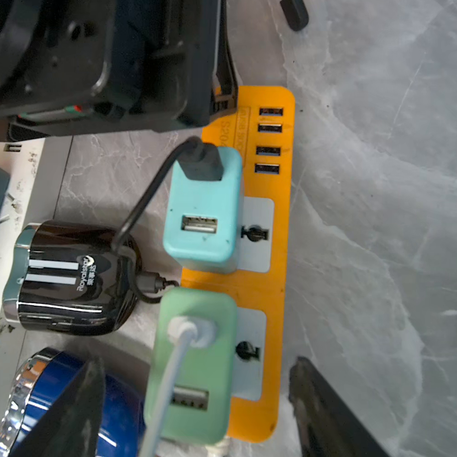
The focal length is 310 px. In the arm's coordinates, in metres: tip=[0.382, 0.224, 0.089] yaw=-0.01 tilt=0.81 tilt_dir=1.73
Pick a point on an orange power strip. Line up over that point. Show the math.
Orange power strip: pixel (248, 130)
Going straight down, the gripper lands at: (223, 349)
Error right in the picture ≈ 0.019 m
Error up in the picture ≈ 0.103 m
Picture right, in the arm's axes = (cos(yaw), sin(yaw)) = (cos(-0.01), sin(-0.01)) = (1.000, -0.010)
Picture up, in the arm's axes = (-sin(yaw), cos(yaw)) = (0.010, 1.000)
Move = error right × picture right + error up × picture up = 0.019 × (1.000, -0.010) + 0.103 × (0.010, 1.000) = (0.020, 0.103) m
New position = tip + move = (0.382, 0.224) + (0.020, 0.103) = (0.402, 0.327) m
Distance to move = √(0.020² + 0.103²) = 0.105 m
Already lined up (within 0.02 m)? 0.105 ≥ 0.02, so no
